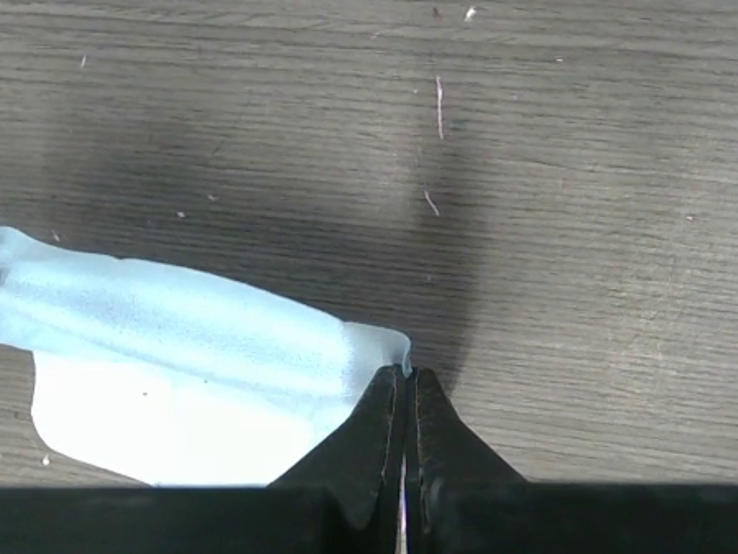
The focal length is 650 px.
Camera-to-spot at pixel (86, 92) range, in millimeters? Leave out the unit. 200
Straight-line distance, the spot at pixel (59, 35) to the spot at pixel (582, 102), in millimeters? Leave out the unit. 151
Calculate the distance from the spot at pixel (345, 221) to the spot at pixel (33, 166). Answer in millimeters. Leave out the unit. 101
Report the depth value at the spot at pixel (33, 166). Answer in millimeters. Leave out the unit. 210
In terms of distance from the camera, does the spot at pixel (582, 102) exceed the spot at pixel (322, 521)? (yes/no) yes
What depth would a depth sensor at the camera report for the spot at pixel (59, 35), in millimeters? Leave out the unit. 197
